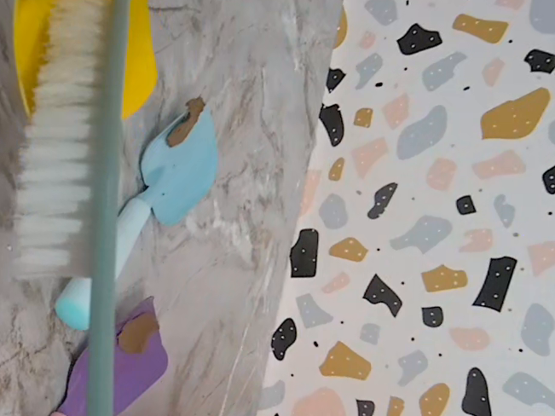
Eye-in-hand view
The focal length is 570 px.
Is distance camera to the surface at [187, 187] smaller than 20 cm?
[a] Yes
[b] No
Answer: [b] No
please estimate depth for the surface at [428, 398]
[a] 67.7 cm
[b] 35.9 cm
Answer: [a] 67.7 cm
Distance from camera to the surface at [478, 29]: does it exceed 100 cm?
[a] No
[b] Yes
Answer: [a] No
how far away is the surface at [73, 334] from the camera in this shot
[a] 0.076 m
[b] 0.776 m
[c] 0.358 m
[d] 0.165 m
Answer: [c] 0.358 m
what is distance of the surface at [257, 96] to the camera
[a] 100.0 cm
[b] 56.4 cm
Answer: [b] 56.4 cm
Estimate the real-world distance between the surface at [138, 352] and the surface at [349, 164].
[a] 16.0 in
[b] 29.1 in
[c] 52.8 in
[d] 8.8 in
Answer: [a] 16.0 in
